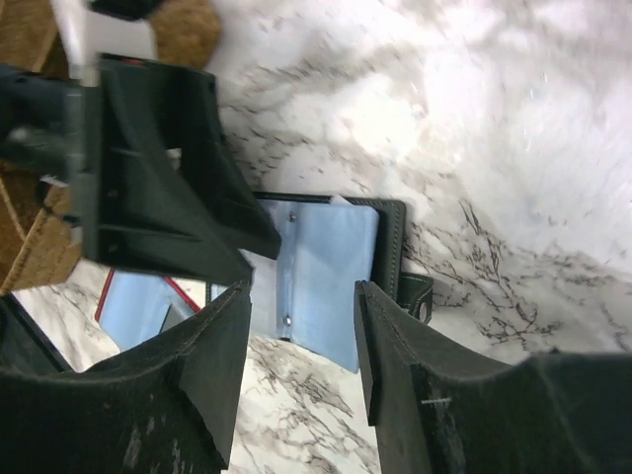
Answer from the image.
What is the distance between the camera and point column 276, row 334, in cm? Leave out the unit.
26.6

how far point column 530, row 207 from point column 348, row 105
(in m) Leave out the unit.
0.119

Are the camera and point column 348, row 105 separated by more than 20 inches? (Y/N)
N

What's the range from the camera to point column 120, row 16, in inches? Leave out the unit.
7.4

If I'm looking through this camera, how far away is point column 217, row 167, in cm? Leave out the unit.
23.9

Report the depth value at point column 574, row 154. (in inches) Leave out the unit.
7.0

